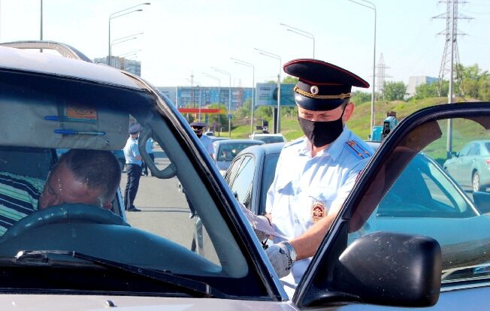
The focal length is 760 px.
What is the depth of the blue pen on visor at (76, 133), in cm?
231.8
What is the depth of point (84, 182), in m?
2.342
